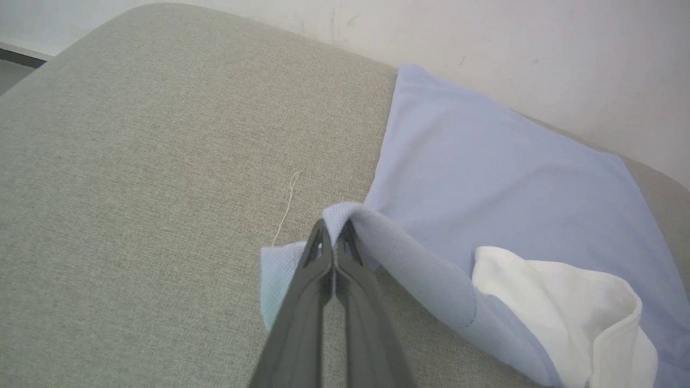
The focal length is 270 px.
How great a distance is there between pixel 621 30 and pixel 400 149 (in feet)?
1.64

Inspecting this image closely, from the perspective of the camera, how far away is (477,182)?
277mm

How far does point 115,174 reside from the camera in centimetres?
21.1

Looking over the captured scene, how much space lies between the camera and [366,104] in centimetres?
32.5

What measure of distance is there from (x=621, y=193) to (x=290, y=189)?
41.8cm

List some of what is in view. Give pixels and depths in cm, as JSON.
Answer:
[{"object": "garment", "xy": [345, 215], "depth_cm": 9.3}]

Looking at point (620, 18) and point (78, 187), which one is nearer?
point (78, 187)

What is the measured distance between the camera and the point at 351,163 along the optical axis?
262mm

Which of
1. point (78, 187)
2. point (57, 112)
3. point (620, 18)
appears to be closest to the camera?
point (78, 187)

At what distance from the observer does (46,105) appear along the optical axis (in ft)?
0.79

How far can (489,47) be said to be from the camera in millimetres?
498

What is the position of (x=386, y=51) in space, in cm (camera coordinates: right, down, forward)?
(9.1, -27.8, 54.3)

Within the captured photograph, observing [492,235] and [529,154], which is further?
[529,154]

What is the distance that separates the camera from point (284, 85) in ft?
1.03

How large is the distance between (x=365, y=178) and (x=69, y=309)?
0.23 meters

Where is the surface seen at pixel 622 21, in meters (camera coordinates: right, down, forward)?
(0.472, -0.280, 0.416)

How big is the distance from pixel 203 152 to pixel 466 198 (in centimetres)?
24.9

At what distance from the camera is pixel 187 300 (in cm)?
17.8
